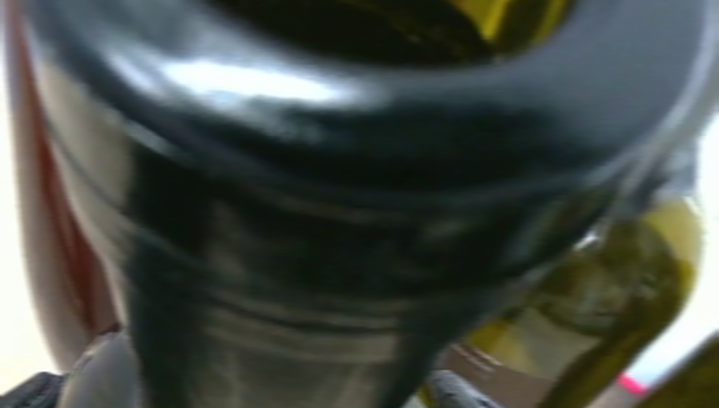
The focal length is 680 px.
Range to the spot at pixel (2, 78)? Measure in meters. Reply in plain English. The spot at pixel (2, 78) sits about 0.466 m away.
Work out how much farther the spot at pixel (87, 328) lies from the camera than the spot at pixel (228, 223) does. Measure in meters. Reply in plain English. Depth difference is 0.146 m.
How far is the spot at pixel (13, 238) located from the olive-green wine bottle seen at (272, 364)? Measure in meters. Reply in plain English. Roughly 0.375 m in a straight line.
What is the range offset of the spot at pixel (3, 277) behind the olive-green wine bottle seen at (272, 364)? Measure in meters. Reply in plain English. Just about 0.302 m.
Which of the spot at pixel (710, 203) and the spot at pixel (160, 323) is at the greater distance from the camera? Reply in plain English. the spot at pixel (710, 203)
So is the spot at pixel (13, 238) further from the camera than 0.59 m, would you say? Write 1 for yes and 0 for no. 0
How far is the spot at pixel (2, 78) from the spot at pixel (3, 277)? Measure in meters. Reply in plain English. Roughly 0.174 m.
